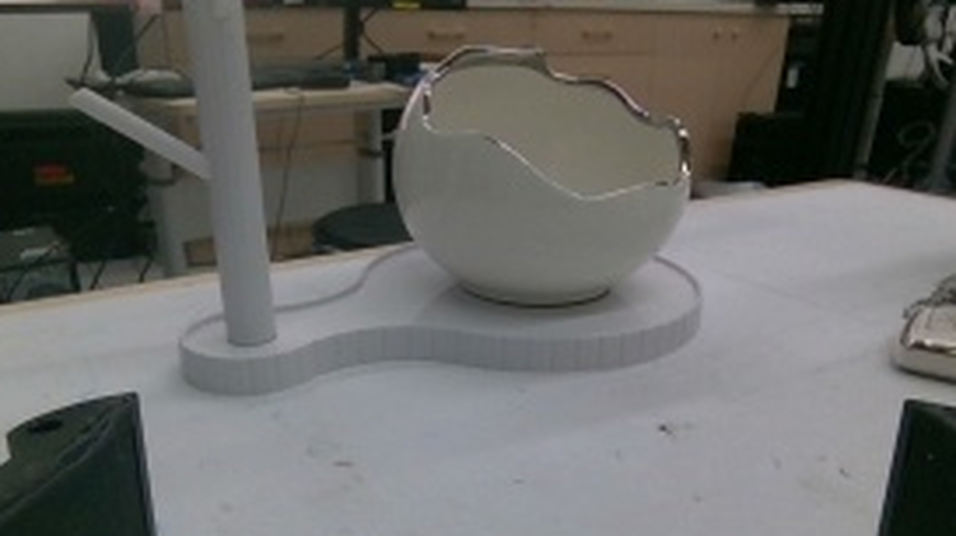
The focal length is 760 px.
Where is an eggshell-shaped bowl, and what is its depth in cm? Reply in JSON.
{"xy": [534, 201], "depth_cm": 30.0}
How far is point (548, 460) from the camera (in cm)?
25.3
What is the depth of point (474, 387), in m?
0.304
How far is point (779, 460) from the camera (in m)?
0.254
